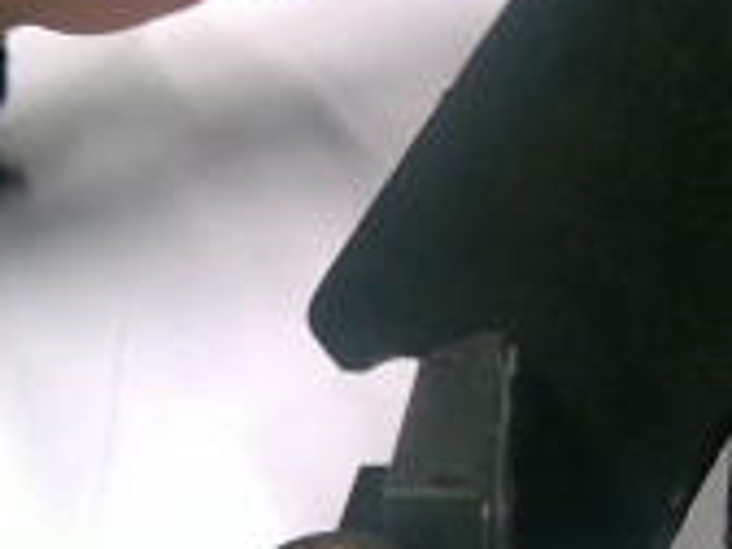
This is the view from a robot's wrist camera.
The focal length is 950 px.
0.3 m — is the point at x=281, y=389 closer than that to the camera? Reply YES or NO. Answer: YES.
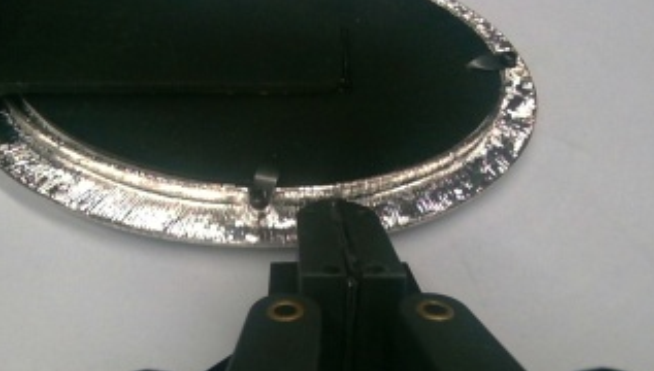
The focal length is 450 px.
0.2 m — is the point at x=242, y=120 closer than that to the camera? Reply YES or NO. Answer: YES.
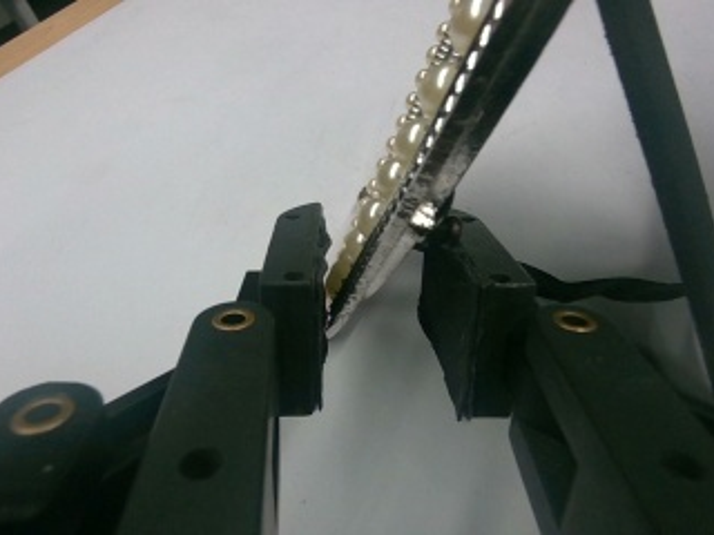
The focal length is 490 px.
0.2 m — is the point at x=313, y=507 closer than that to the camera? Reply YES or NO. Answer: YES.
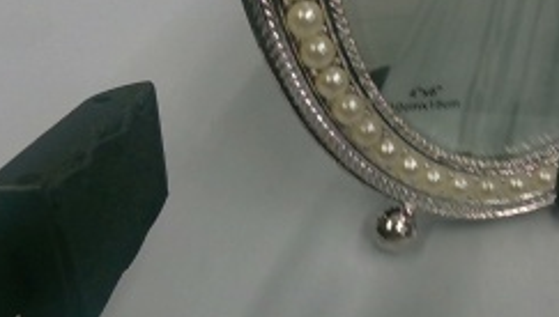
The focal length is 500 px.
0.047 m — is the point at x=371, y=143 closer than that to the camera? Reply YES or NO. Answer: NO.
